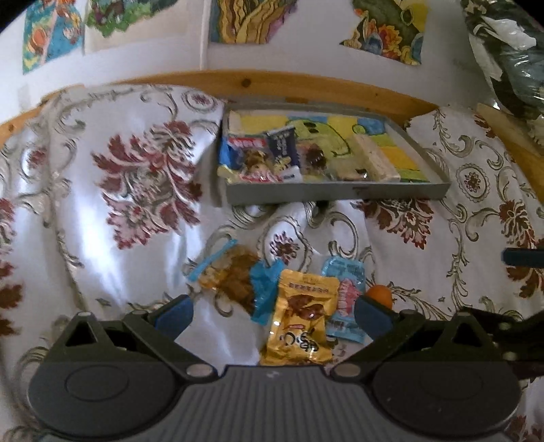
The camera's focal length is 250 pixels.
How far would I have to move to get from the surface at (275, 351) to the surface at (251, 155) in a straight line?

I get 249 millimetres.

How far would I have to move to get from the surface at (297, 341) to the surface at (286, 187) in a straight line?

I get 173 millimetres.

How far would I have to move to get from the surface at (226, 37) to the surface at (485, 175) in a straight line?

I get 574 millimetres.

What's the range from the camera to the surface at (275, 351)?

Looks like 209 millimetres.

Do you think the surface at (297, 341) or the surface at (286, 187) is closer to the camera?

That's the surface at (297, 341).

